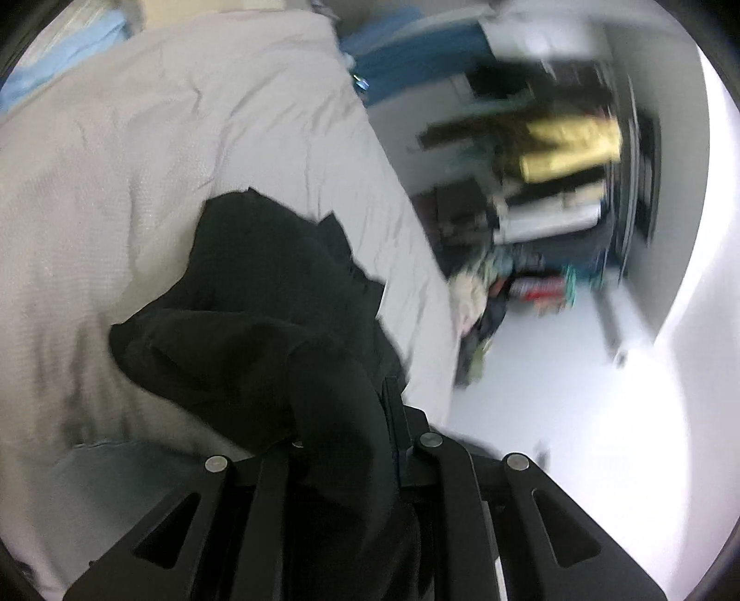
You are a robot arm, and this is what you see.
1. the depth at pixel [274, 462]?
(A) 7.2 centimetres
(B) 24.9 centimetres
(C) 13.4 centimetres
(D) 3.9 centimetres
(A) 7.2 centimetres
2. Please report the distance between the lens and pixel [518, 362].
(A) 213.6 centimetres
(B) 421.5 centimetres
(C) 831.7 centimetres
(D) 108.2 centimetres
(A) 213.6 centimetres
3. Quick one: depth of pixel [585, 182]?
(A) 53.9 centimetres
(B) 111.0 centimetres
(B) 111.0 centimetres
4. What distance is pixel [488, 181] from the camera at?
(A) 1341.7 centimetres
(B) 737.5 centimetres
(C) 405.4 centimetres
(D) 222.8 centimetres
(D) 222.8 centimetres
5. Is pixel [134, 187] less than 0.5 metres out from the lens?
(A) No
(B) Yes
(B) Yes
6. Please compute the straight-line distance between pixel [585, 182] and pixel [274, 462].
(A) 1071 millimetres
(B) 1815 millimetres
(B) 1815 millimetres
